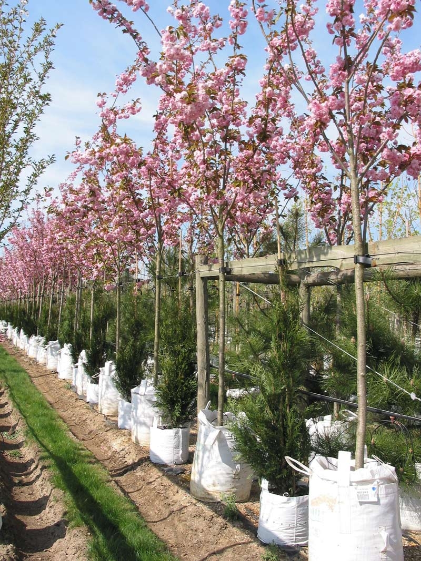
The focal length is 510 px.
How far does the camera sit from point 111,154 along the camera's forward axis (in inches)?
231

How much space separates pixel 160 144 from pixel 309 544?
4.90 metres

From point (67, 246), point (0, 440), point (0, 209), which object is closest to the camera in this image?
point (0, 209)

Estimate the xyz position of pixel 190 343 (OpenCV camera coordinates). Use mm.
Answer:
(-228, 723, 5859)

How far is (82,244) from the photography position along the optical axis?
10.0 m

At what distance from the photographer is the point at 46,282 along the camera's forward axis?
18859 millimetres

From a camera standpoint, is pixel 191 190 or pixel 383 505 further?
pixel 191 190

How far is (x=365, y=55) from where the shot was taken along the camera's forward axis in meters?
3.00

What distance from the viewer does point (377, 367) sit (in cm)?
375

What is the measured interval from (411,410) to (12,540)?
297 cm

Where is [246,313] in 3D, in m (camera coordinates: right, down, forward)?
(0.44, 0.40, 6.22)

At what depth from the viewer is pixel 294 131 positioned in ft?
21.0

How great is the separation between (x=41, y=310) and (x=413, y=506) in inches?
574

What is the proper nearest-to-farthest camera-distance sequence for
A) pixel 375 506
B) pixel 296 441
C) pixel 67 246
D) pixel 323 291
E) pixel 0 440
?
pixel 375 506, pixel 296 441, pixel 0 440, pixel 323 291, pixel 67 246

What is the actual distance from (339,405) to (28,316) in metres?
16.9

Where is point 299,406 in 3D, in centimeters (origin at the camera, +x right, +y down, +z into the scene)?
(72, 102, 413)

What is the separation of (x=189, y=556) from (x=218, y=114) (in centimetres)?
339

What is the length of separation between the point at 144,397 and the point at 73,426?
207 centimetres

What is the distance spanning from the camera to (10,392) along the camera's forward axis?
30.4 feet

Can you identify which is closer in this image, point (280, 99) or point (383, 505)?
point (383, 505)

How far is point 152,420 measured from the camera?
5895 mm

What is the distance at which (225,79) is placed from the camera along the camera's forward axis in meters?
4.48

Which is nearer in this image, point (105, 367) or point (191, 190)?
point (191, 190)
